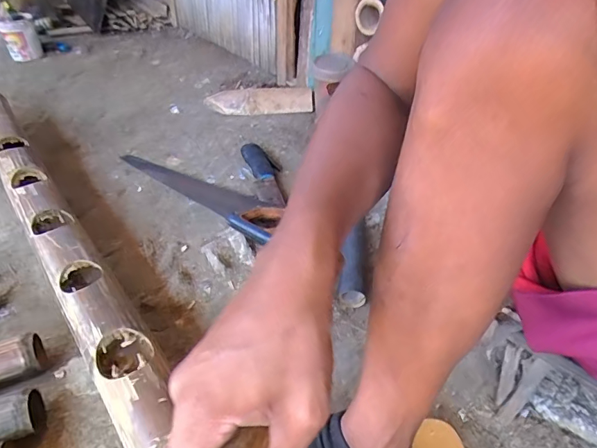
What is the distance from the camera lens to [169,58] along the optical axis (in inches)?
59.70

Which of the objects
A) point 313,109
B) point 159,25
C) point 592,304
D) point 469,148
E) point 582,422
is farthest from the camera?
point 159,25

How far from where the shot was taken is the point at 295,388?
200 millimetres

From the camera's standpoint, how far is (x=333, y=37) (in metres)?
1.15

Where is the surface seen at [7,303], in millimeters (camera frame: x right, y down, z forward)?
(-453, 123, 649)

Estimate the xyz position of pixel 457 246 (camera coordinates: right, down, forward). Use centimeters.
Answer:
(9.6, 1.4, 25.3)

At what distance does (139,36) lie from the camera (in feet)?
5.62

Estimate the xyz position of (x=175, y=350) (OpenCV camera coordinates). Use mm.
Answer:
(-169, 174, 575)

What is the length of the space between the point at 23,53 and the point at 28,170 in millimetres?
973

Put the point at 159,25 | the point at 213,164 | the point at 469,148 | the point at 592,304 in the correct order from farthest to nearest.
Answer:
the point at 159,25 → the point at 213,164 → the point at 592,304 → the point at 469,148

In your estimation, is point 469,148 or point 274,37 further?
point 274,37

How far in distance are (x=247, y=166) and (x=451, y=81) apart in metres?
0.74

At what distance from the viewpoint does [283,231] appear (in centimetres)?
25.1

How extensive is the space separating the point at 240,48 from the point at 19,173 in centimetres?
90.4

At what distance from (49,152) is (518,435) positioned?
1.04m

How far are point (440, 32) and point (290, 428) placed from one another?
0.21 meters

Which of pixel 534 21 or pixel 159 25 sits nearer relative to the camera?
pixel 534 21

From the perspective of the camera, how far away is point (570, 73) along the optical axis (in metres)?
0.18

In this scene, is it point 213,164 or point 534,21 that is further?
point 213,164

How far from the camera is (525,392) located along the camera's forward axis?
0.52m

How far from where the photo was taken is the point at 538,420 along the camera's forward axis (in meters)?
0.52

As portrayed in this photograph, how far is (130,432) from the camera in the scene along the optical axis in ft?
1.37

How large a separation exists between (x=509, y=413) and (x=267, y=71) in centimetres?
118.8
